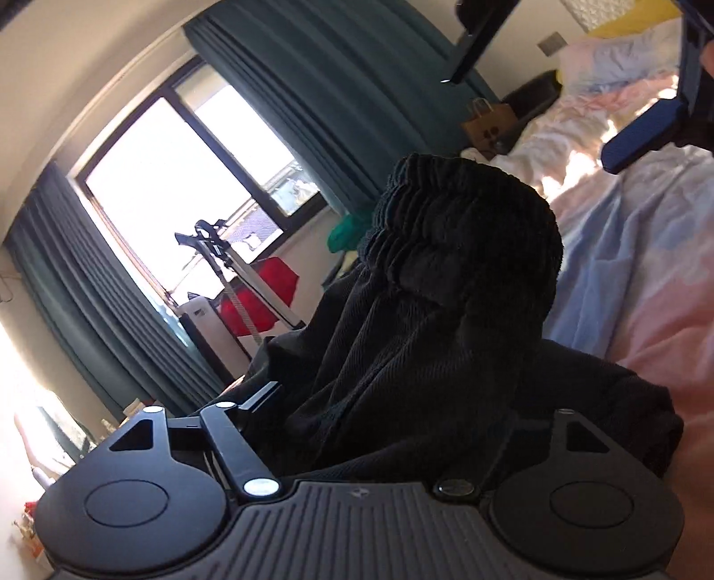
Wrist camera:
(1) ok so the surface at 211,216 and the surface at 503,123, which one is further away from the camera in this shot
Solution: the surface at 211,216
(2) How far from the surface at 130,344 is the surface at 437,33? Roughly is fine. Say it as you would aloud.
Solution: two hundred sixty-eight centimetres
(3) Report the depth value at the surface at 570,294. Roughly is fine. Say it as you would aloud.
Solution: twenty-five centimetres
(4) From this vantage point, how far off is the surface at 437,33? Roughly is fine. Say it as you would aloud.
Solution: one hundred fifty centimetres
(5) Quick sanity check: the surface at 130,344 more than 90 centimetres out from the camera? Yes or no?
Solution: yes
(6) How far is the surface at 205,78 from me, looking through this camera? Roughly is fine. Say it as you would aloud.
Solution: one hundred fifty-eight centimetres
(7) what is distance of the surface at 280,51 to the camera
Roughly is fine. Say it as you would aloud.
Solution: one hundred forty-three centimetres
